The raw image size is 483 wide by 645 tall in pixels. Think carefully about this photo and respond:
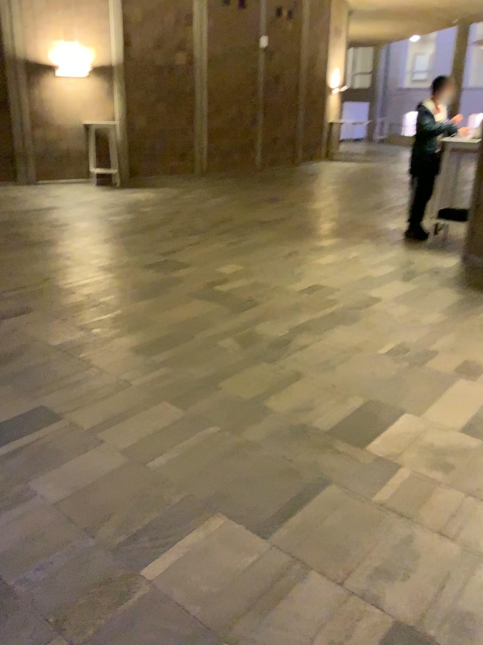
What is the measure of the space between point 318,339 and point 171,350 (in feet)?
3.20

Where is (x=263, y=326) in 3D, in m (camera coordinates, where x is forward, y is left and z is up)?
(3.91, -0.16, -0.03)

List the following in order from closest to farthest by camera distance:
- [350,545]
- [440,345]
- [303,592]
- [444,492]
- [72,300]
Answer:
[303,592] < [350,545] < [444,492] < [440,345] < [72,300]

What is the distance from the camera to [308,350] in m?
3.55

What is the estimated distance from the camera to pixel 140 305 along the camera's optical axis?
4.26 m

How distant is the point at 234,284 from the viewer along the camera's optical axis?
4.78 m

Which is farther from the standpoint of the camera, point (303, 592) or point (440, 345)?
point (440, 345)

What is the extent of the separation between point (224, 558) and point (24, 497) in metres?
0.84

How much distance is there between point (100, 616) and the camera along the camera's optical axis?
169 centimetres

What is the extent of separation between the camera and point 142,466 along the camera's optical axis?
240 cm

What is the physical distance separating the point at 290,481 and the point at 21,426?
1295 mm

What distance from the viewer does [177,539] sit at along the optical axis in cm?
200

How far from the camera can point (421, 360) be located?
3448mm

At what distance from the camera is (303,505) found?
219 cm

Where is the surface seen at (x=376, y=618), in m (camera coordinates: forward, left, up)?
(1.71, -0.41, -0.89)

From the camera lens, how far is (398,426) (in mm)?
2741

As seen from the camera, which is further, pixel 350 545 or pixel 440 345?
pixel 440 345

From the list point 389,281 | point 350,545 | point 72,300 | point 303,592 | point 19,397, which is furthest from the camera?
point 389,281

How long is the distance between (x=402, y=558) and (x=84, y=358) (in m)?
2.16

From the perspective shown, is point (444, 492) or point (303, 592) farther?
point (444, 492)

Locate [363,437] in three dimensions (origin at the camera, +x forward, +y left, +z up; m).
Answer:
(2.65, -0.58, -0.54)

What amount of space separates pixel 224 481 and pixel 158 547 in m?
0.44

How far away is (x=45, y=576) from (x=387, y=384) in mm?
2020
